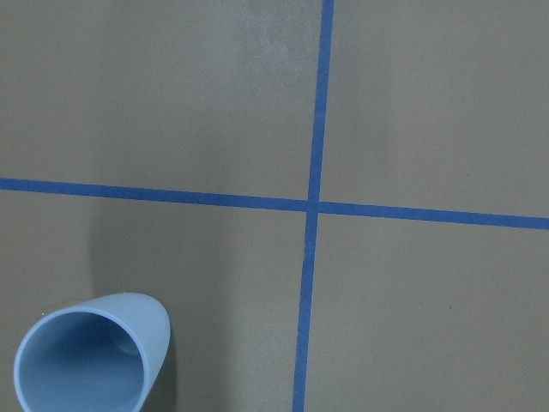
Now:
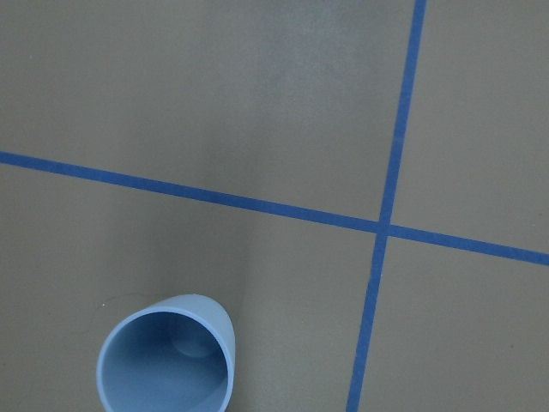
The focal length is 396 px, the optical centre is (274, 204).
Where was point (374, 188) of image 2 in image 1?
[300, 167]
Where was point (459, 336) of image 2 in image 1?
[397, 304]
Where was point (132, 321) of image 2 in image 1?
[47, 322]
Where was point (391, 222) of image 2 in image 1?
[320, 199]
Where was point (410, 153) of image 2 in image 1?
[333, 128]
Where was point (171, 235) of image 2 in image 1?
[103, 234]
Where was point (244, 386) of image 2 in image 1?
[191, 375]
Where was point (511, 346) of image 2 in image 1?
[450, 309]
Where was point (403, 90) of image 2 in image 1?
[320, 66]
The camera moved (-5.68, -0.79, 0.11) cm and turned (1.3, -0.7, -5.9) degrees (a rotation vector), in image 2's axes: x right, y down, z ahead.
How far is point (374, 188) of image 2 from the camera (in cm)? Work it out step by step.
Match in image 1: (300, 167)
Lens distortion: small
With the camera's turn undone = (300, 167) rotated by (-1.3, 0.7, 5.9) degrees = (308, 179)
Shift in x = 308 - 374 = -66 px
Pixels from centre = 308 - 274 = 34 px
Depth = (focal length * move right - pixels from centre * move ahead) / shift = (396 * (-5.68) - 34 * 0.11) / (-66) = (-2249.28 - 3.74) / (-66) = -2253.02 / (-66) = 34.1 cm
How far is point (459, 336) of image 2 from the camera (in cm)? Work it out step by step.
Match in image 1: (397, 304)
Lens distortion: small
With the camera's turn undone = (397, 304) rotated by (-1.3, 0.7, 5.9) degrees = (392, 327)
Shift in x = 392 - 459 = -67 px
Pixels from centre = 392 - 274 = 118 px
Depth = (focal length * move right - pixels from centre * move ahead) / shift = (396 * (-5.68) - 118 * 0.11) / (-67) = (-2249.28 - 12.98) / (-67) = -2262.26 / (-67) = 33.8 cm
